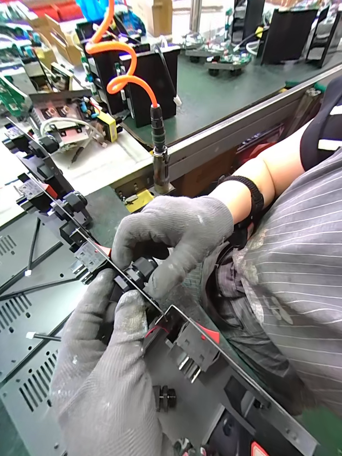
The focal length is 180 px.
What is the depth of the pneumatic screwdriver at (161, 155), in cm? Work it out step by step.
Edge pixels: (158, 104), (162, 194)
Actual span across the view: about 20.6 cm
Span in the image = sqrt((162 - 158)^2 + (194 - 104)^2) = 90 px
Distance from the camera = focal length * actual span / span in the image = 180 * 20.6 / 90 = 41.2 cm
